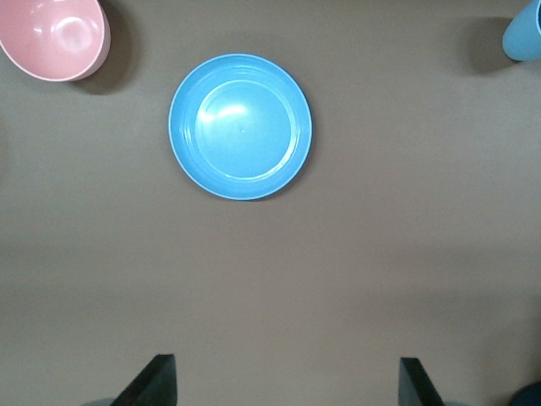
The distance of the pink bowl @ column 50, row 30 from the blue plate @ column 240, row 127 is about 11 inches.
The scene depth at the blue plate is 21 inches.
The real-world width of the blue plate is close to 8 inches.
